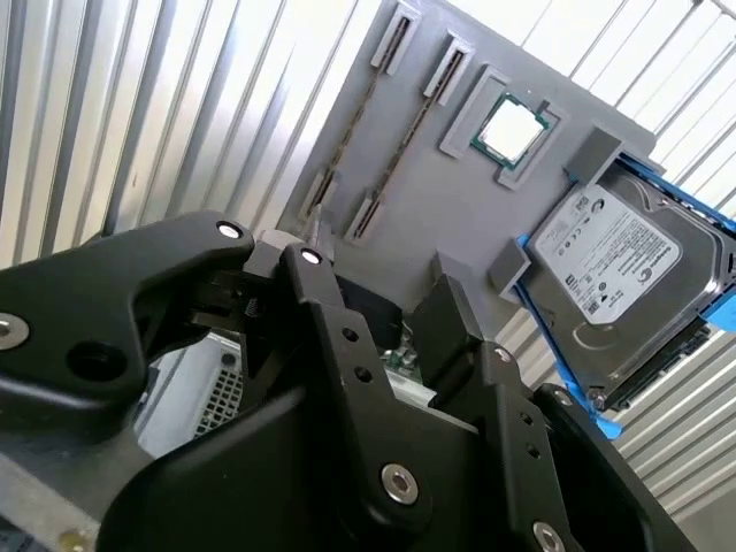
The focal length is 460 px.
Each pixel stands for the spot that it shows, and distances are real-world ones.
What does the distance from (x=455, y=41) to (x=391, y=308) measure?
180mm

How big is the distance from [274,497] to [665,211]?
25.0 cm

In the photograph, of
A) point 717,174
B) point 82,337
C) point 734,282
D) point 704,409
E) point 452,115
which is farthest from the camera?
point 704,409

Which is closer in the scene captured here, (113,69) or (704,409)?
(113,69)

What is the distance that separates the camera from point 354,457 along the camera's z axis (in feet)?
0.206

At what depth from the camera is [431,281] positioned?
0.363m

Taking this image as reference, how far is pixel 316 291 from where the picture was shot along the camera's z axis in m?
0.100

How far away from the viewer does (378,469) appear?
0.062 metres

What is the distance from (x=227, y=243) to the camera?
0.329ft

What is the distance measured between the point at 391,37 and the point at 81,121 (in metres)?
0.219

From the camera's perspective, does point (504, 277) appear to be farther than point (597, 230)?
Yes

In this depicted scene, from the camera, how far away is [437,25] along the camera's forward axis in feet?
0.892

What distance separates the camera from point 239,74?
0.293 metres

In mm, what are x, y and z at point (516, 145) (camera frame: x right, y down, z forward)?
(99, -85, 297)

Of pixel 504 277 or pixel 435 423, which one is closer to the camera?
pixel 435 423

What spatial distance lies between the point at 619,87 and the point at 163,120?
0.999 ft

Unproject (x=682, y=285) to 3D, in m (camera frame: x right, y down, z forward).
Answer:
(0.147, 0.005, 0.209)

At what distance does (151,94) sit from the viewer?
300 mm

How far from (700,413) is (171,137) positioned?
54.1 centimetres

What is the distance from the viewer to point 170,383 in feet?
0.937

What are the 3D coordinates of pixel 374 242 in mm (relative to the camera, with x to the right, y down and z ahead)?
(6, -25, 347)

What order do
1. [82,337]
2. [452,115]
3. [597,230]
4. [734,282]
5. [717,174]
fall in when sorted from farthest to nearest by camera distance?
1. [717,174]
2. [452,115]
3. [597,230]
4. [734,282]
5. [82,337]

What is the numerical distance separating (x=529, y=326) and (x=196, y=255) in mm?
355
